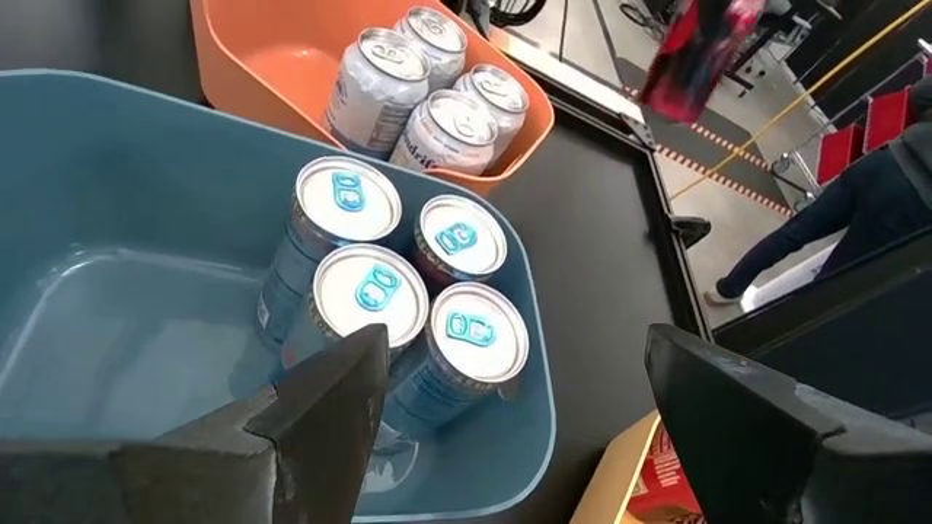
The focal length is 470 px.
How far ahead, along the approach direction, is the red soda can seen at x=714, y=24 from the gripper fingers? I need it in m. It's 0.345 m.
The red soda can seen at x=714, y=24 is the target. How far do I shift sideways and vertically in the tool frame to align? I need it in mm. Move the gripper 193 mm to the right and 106 mm up.
